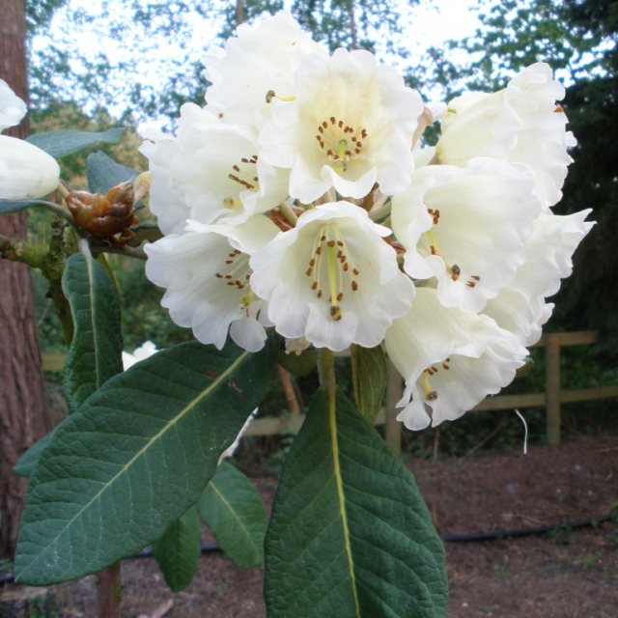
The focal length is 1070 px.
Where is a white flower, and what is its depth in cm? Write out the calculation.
Pixel: (343, 128)
Opposite edges: (275, 165), (412, 90)
Size in the image = √((412 − 275)² + (165 − 90)²) = 156 px
Physical size ≈ 6.3 cm
Depth = focal length × physical size ÷ size in the image = 1070 × 6.3 ÷ 156 = 43.2 cm
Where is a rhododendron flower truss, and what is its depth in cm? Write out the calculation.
Pixel: (366, 212)
Opposite edges: (146, 151), (567, 274)
Size in the image = √((567 − 146)² + (274 − 151)²) = 439 px
Physical size ≈ 18.2 cm
Depth = focal length × physical size ÷ size in the image = 1070 × 18.2 ÷ 439 = 44.4 cm
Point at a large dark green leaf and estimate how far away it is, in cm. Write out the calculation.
Pixel: (135, 458)
Opposite edges: (17, 575), (270, 340)
Size in the image = √((270 − 17)² + (575 − 340)²) = 345 px
Physical size ≈ 14.6 cm
Depth = focal length × physical size ÷ size in the image = 1070 × 14.6 ÷ 345 = 45.3 cm
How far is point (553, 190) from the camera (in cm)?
46.0
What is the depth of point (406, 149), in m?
0.426
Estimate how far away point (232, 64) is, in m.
0.450
